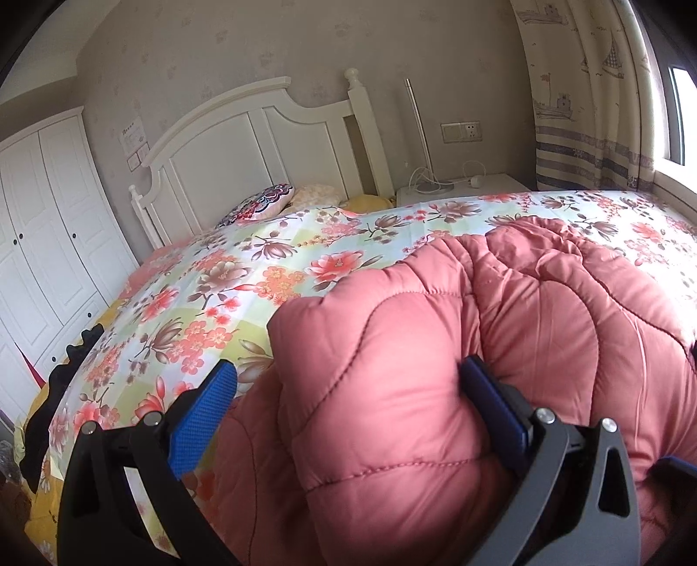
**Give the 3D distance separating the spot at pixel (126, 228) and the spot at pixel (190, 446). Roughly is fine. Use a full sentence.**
The estimated distance from the spot at pixel (190, 446) to the spot at pixel (126, 228) is 2275 mm.

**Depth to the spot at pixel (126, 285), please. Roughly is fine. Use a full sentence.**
Relative to the camera, the spot at pixel (126, 285) sits at a depth of 1172 mm.

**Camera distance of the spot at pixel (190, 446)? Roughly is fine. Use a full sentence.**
The depth of the spot at pixel (190, 446) is 64 mm.

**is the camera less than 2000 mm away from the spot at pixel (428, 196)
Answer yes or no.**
yes

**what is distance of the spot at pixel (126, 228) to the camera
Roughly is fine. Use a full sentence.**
Seen from the camera, the spot at pixel (126, 228) lies at a depth of 1528 mm.

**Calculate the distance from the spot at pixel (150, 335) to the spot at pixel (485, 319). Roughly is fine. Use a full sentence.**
The spot at pixel (150, 335) and the spot at pixel (485, 319) are 363 mm apart.

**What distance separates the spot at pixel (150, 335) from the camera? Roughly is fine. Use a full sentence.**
In this image, the depth of the spot at pixel (150, 335) is roughly 277 mm.

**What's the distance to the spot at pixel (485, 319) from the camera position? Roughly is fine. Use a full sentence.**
The image puts the spot at pixel (485, 319) at a depth of 117 mm.

